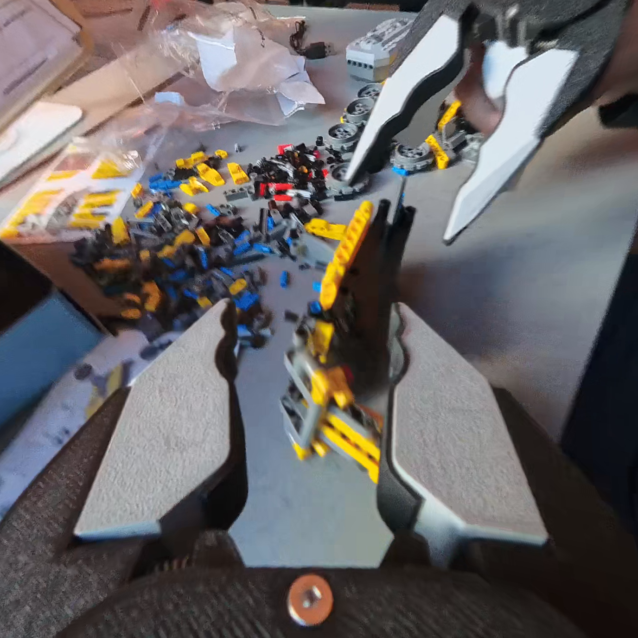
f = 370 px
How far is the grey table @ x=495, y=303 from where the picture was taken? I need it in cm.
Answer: 26.1 centimetres.
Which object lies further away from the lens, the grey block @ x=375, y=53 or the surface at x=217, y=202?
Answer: The grey block @ x=375, y=53.
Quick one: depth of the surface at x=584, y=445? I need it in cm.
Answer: 28.0 centimetres.
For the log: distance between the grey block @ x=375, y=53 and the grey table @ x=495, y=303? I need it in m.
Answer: 0.346 metres.
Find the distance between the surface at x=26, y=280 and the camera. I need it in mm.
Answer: 308 millimetres.
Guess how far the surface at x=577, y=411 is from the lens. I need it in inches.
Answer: 11.7 inches.
